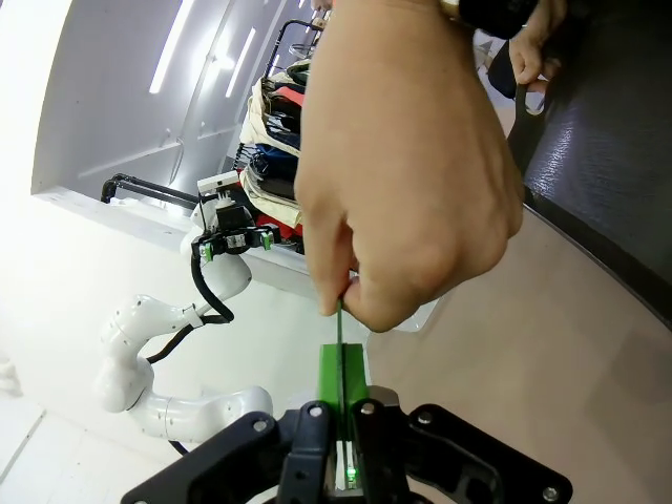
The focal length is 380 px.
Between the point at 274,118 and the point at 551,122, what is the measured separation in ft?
4.98

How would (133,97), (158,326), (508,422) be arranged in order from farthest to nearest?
1. (133,97)
2. (158,326)
3. (508,422)

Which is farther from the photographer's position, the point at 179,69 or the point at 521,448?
the point at 179,69

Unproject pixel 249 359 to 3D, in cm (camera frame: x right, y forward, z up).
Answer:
(-48.1, 200.2, -53.4)

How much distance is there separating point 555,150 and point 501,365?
243mm

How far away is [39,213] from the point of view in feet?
5.41

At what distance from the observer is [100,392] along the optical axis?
2.299ft

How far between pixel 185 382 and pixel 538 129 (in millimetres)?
2232

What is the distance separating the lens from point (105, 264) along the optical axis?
1785 millimetres

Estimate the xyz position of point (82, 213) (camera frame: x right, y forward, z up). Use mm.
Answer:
(-1364, 1701, 262)

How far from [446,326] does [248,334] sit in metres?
1.55

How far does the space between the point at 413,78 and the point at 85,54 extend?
2.35 m

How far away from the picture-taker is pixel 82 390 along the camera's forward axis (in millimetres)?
2158

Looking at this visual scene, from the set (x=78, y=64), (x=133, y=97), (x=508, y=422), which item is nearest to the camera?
(x=508, y=422)

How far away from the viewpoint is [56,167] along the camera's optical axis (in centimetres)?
176.9

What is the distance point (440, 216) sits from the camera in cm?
13.0

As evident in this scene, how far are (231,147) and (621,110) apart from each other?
6346 mm

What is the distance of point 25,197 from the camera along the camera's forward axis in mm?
1606

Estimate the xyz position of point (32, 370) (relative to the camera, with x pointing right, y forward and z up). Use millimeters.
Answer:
(-2285, 2094, -806)

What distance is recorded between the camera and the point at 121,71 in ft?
6.77

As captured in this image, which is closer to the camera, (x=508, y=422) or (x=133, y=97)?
(x=508, y=422)

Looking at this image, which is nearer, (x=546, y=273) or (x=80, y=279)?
(x=546, y=273)

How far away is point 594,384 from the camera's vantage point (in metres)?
0.26
